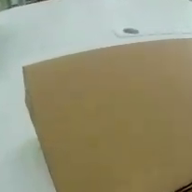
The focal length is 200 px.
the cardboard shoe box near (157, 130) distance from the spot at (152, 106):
1.9cm
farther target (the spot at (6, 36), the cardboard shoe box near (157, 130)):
the spot at (6, 36)
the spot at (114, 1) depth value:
78.8cm
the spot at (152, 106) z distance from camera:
12.4cm
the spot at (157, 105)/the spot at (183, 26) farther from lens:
the spot at (183, 26)
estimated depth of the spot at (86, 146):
10.3cm
